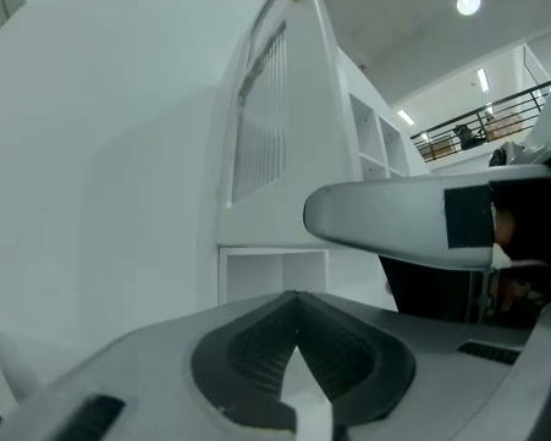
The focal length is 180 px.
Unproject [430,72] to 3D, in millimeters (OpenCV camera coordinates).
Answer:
(3548, -3386, 2581)

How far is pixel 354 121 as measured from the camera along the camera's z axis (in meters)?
0.825

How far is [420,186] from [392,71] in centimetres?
536.2

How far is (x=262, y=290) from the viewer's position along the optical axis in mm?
618

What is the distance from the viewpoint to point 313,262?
0.514m

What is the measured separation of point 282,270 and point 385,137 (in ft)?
3.184

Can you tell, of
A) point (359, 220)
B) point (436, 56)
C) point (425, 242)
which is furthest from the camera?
point (436, 56)

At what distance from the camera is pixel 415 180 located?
0.171 feet

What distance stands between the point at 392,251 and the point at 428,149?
16.661 feet

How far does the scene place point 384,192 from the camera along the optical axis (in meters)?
0.062

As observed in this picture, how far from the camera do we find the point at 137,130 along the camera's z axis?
470mm

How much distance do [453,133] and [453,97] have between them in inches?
40.64

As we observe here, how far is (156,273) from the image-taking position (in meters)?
0.480

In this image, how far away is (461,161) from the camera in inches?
103.91

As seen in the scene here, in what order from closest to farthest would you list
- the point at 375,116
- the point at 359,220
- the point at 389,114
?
the point at 359,220 → the point at 375,116 → the point at 389,114

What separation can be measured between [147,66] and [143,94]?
13.9cm

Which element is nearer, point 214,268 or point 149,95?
point 214,268

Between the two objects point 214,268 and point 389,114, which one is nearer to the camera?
point 214,268

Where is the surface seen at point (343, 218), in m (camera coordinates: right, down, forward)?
(0.030, -0.001, 0.078)

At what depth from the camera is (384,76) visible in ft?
10.543

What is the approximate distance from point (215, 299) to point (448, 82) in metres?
5.807

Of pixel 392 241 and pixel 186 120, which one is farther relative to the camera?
pixel 186 120

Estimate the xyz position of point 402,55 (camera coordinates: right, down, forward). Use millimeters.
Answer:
(2890, -3810, 2684)
